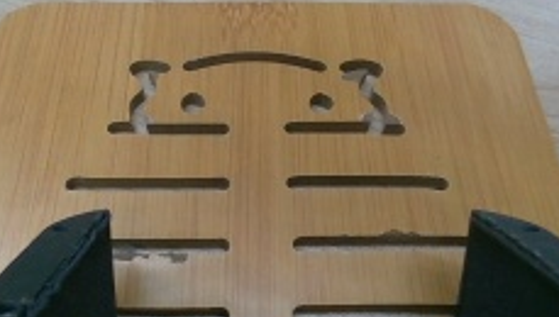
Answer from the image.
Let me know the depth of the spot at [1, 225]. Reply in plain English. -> In camera coordinates, the spot at [1, 225] has a depth of 0.11 meters.
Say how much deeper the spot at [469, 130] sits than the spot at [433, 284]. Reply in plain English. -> The front-to-back separation from the spot at [433, 284] back to the spot at [469, 130] is 0.02 meters.
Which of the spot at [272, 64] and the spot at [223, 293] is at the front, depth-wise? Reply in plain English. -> Of the spot at [272, 64] and the spot at [223, 293], the shallower in depth is the spot at [223, 293].
